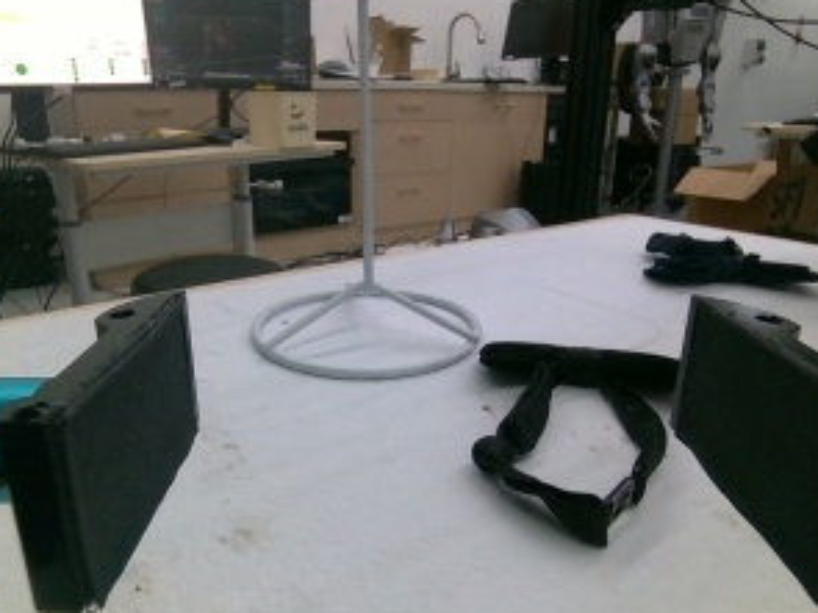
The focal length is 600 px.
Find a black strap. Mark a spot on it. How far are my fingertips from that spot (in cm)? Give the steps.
Where the fingertips would meet: at (425, 335), depth ≈ 11.4 cm
Black strap: at (583, 367), depth ≈ 29.1 cm
Forward = object depth - fingertip depth = 29.1 - 11.4 = 17.7 cm
Right of the fingertips ≈ 9.1 cm
Down from the fingertips ≈ 2.7 cm
Distance = sqrt(forward^2 + right^2 + down^2) = sqrt(17.7^2 + 9.1^2 + 2.7^2) = 20.1 cm
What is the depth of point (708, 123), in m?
3.552
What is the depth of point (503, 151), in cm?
342.3
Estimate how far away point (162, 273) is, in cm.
124.3
